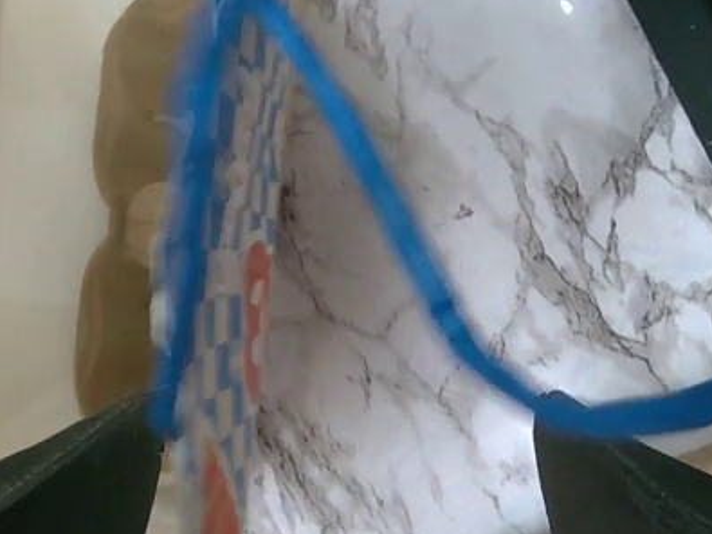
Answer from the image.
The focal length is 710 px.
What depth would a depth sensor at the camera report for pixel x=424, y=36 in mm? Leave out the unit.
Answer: 357
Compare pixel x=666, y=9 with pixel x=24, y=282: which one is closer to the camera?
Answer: pixel x=666, y=9
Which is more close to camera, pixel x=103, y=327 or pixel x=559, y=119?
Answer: pixel x=103, y=327
